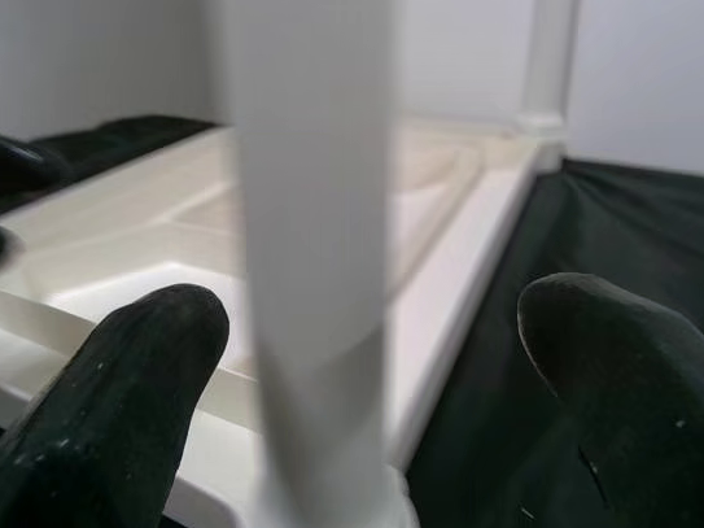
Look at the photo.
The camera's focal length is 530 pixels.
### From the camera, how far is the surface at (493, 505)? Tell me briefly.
The camera is 202 millimeters from the surface at (493, 505).

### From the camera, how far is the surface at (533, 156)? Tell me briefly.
The camera is 515 millimeters from the surface at (533, 156).

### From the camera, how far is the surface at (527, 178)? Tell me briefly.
The camera is 498 millimeters from the surface at (527, 178).

